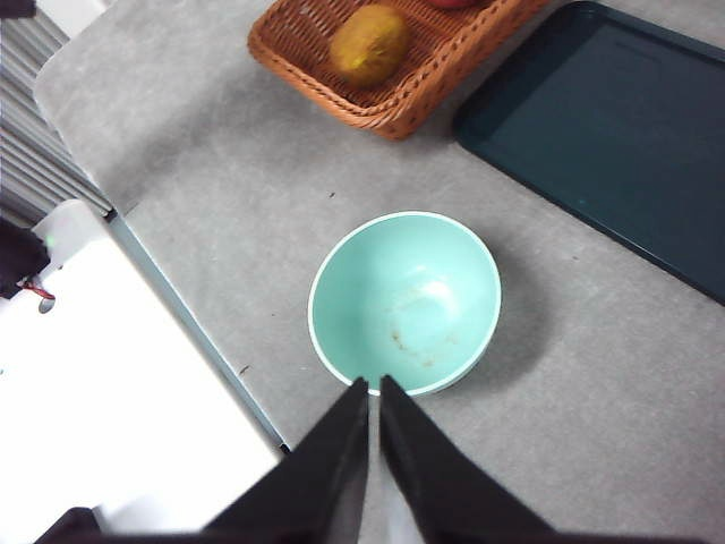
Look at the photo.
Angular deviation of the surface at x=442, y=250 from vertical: 28°
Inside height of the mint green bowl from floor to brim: 5.1 cm
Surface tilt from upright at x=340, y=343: 23°
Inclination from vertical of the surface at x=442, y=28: 84°
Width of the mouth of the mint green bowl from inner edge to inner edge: 11.2 cm
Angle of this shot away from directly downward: 31°
